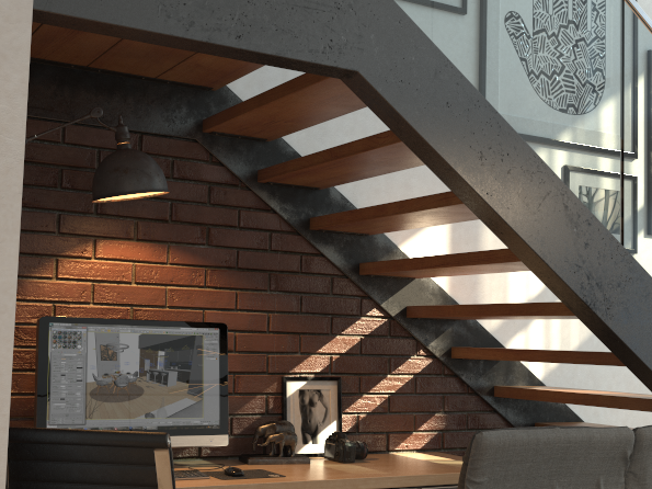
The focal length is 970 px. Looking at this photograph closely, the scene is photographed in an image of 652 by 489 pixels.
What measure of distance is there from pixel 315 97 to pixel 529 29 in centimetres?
74

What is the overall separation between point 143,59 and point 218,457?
1558 mm

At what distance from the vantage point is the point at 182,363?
3.59 metres

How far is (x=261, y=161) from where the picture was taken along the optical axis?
3.98m

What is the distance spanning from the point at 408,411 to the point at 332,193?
1.02m

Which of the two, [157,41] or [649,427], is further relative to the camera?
[649,427]

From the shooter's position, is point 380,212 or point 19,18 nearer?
point 19,18

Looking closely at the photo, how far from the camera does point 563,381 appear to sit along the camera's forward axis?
476 centimetres

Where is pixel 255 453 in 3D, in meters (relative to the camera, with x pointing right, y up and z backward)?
(-0.28, -0.84, -3.89)

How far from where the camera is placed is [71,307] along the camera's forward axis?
356 cm

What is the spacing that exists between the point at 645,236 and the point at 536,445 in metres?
0.99

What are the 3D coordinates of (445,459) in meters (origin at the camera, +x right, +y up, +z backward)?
(0.50, -0.90, -4.04)

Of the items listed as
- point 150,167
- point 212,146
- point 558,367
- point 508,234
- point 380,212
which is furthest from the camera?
point 558,367

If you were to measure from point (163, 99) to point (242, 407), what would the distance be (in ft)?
4.12

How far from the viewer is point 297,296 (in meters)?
4.04

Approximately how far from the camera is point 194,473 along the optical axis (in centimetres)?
332

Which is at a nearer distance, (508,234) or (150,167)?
(508,234)

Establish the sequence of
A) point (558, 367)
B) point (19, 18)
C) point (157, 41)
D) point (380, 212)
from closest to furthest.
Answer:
point (19, 18) → point (157, 41) → point (380, 212) → point (558, 367)

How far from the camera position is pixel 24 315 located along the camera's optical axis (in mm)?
3468

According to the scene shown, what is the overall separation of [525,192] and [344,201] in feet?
3.93

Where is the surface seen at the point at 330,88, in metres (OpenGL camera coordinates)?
(0.01, 0.50, -3.14)

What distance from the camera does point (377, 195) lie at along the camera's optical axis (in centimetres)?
427

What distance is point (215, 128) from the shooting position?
379 cm
